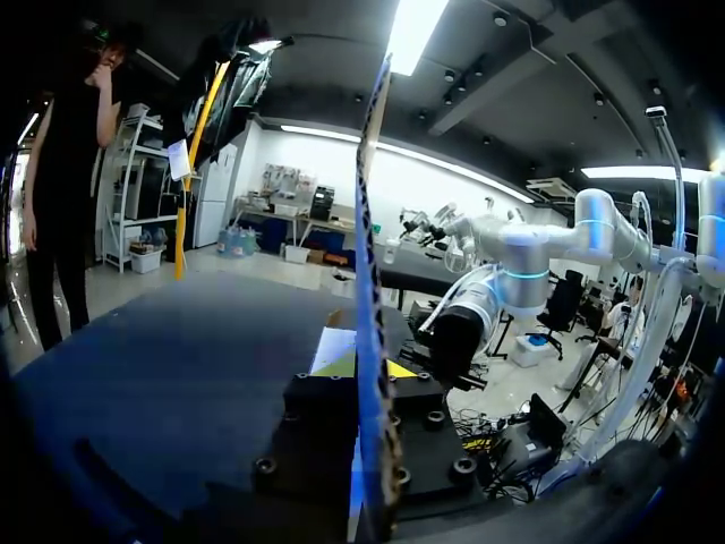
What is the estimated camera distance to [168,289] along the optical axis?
0.463 metres

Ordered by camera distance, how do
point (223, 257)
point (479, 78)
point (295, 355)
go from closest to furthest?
point (295, 355), point (479, 78), point (223, 257)

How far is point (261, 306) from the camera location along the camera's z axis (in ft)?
1.778

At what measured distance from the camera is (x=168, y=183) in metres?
2.501

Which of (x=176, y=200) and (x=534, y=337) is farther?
(x=176, y=200)

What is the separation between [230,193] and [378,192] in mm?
2999

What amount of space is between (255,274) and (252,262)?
57.7 centimetres

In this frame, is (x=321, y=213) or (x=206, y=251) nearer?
(x=206, y=251)

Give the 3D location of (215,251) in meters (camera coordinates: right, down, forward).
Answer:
(-2.546, -0.257, 3.538)

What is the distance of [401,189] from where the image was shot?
480.0cm

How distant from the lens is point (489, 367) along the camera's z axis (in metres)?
1.866

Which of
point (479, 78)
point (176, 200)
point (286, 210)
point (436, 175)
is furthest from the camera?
point (436, 175)

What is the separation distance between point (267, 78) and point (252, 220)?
385.8cm

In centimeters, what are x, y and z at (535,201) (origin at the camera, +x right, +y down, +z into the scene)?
(442.6, -168.1, 488.8)

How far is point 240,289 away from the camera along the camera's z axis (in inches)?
23.87

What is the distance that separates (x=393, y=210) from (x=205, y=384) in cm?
484.0

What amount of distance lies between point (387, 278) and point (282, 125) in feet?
14.859

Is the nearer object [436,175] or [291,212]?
[291,212]

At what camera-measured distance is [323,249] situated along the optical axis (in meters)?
4.482

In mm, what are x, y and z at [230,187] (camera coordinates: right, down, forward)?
(-2590, -1519, 3942)

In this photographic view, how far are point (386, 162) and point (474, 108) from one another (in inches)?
93.28

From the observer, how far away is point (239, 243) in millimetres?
3432

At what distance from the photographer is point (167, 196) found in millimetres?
2468
